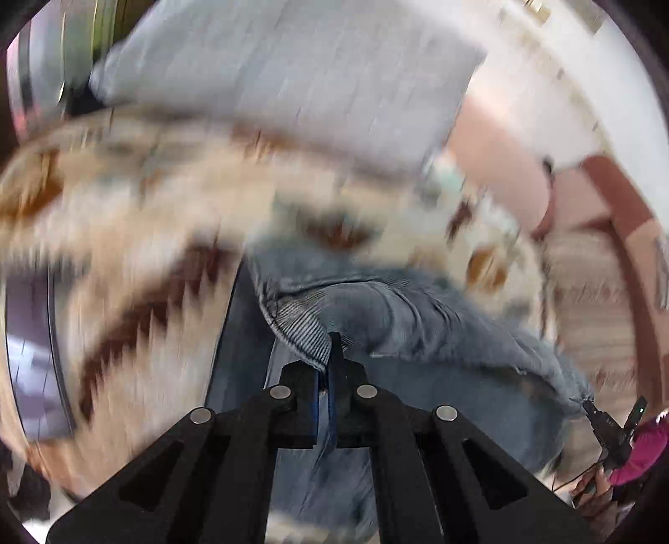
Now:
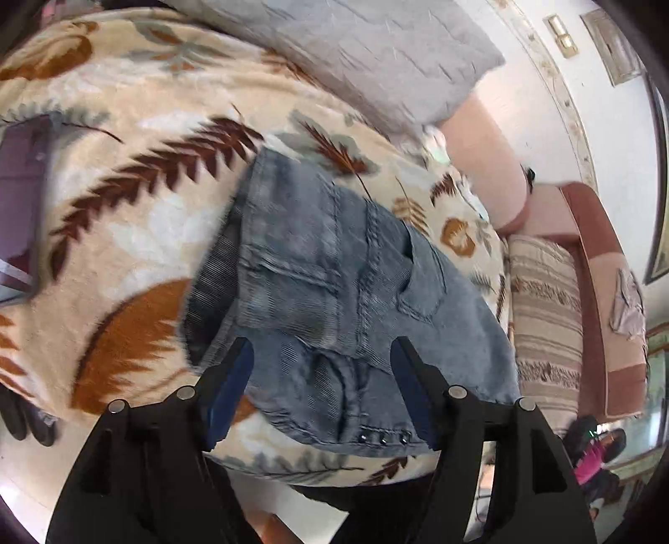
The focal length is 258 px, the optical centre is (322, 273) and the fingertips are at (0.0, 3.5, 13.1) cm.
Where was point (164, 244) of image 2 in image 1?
[167, 387]
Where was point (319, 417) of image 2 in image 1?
[334, 511]
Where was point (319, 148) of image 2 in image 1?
[309, 232]
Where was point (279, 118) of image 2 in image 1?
[258, 214]
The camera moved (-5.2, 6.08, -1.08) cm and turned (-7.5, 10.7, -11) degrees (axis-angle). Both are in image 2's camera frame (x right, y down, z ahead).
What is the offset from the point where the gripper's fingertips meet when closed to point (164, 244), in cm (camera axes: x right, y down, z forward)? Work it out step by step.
Same point in image 1: (167, 387)
Lens distortion: too large to triangulate
Depth by eye ≈ 15.1 cm
Right of the camera ≈ -10.8 cm
Down from the camera ≈ -2.0 cm
Offset = (right, down, depth) - fingertips = (-10.8, -2.0, 15.1) - (0.0, 3.5, 13.1) = (-10.8, -5.5, 2.0) cm
Would closing now pinch that exact spot? no
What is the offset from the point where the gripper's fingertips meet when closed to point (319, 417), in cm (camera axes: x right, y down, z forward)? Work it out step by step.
Same point in image 1: (334, 511)
Lens distortion: too large to triangulate
Depth by eye ≈ 16.4 cm
Right of the camera ≈ -0.2 cm
Down from the camera ≈ 10.3 cm
Offset = (right, down, depth) - fingertips = (-0.2, 10.3, 16.4) - (0.0, 3.5, 13.1) = (-0.2, 6.8, 3.3) cm
Would closing now pinch that exact spot? no
